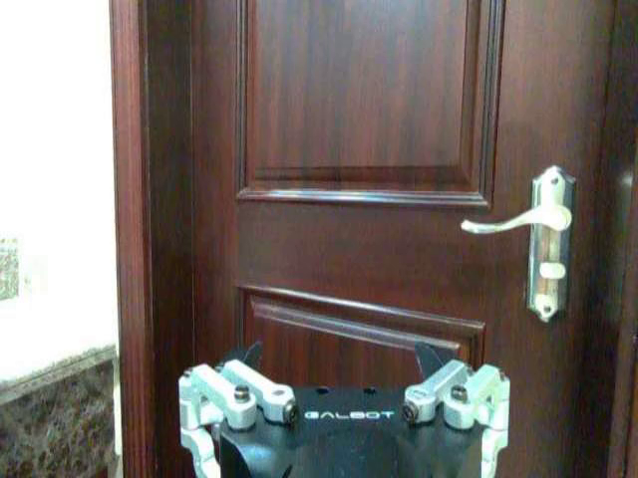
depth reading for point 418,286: 50 cm
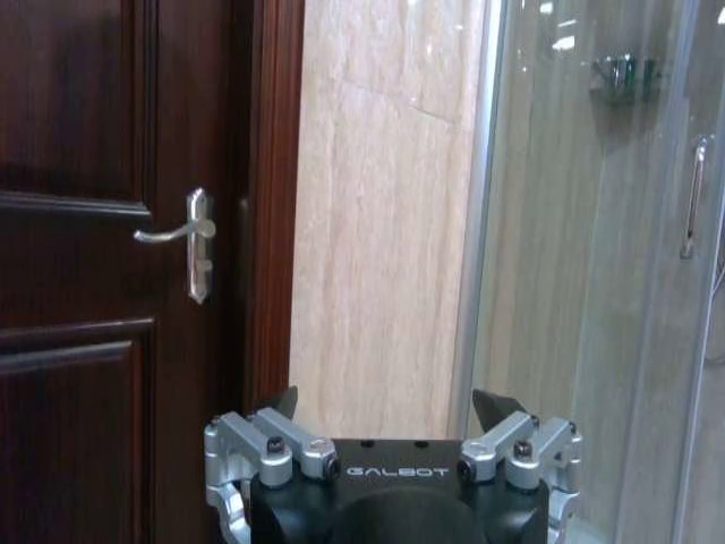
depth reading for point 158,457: 66 cm
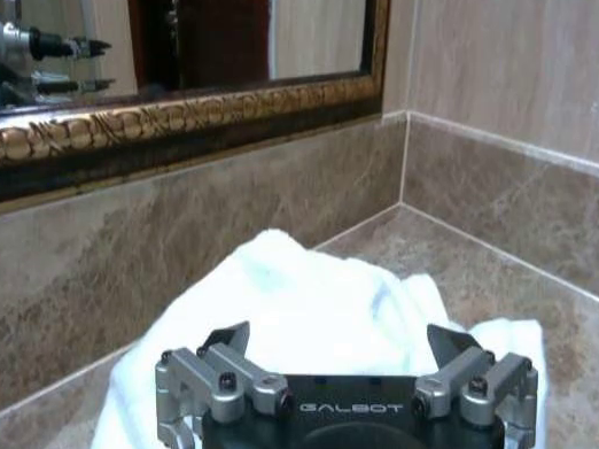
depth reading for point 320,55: 74 cm
